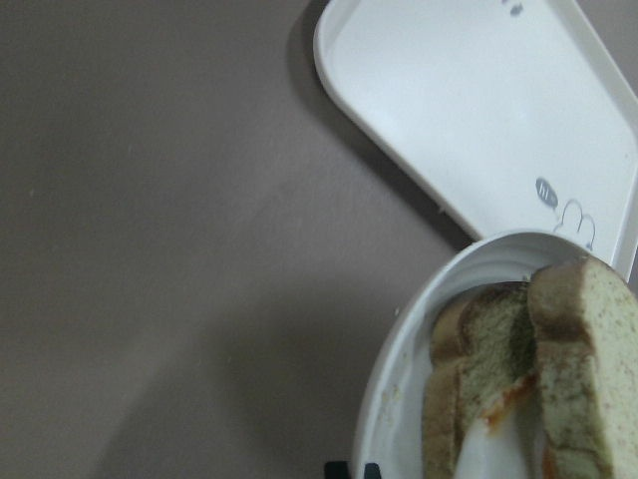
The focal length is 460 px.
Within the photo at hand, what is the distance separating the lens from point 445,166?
0.287 m

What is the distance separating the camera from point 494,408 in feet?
0.569

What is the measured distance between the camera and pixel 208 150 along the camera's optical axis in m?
0.213

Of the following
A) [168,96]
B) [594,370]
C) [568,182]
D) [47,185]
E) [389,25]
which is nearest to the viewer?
[594,370]

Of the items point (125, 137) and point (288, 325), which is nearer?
point (125, 137)

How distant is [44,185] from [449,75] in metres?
0.239

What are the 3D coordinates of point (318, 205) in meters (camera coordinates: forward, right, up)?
(0.241, 0.000, 0.019)

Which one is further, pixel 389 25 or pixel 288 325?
pixel 389 25

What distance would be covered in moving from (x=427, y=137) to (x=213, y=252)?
0.494ft

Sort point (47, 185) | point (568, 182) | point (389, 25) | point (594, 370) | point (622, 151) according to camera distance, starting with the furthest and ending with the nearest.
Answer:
point (622, 151), point (568, 182), point (389, 25), point (47, 185), point (594, 370)

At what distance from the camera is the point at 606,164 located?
1.259ft

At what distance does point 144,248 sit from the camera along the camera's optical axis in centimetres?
19.5

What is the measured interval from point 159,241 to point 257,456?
107 mm

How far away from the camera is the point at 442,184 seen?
11.07 inches

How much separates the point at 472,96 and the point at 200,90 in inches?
7.19

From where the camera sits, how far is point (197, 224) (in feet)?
0.681

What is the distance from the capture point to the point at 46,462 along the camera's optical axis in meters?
0.171

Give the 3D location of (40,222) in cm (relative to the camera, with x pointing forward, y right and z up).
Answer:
(17.7, -10.7, 0.8)

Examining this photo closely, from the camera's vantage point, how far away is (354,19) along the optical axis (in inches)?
10.28

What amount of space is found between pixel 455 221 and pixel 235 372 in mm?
163

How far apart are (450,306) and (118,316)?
0.440 feet

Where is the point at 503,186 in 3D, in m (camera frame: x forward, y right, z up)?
(0.314, 0.125, 0.038)

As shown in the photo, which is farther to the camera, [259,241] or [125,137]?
[259,241]
